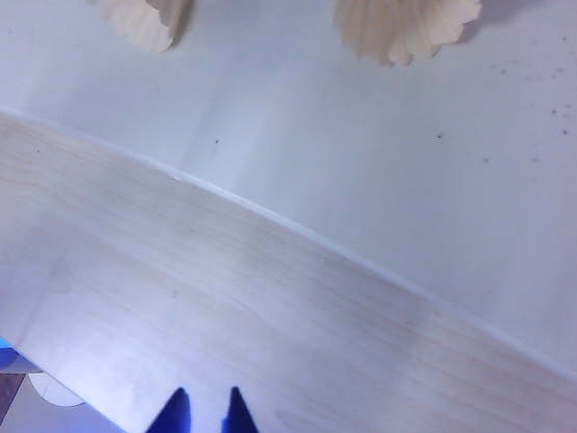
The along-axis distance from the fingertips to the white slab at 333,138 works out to 148 millimetres.
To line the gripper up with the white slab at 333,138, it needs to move 43 millimetres right.
